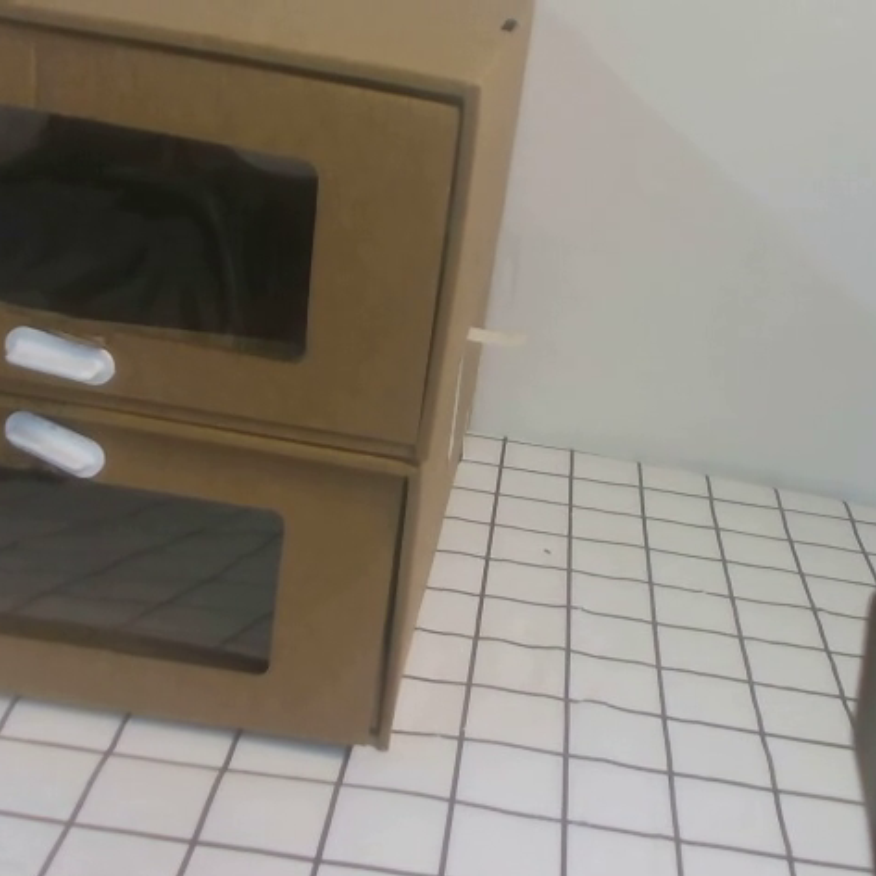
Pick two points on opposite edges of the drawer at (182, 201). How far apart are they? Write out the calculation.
Real span ≈ 13.0 cm
Edges: (147, 414), (206, 57)
Span in pixels = √((206 - 147)² + (414 - 57)²) = 362 px
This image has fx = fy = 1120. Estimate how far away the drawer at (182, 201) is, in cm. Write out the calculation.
Distance = focal length × real span / span in pixels = 1120 × 13.0 / 362 = 40.2 cm
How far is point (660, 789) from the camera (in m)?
0.52
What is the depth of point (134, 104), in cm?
36.0
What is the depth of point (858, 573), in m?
0.74
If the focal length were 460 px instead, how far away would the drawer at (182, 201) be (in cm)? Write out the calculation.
Distance = focal length × real span / span in pixels = 460 × 13.0 / 362 = 16.5 cm
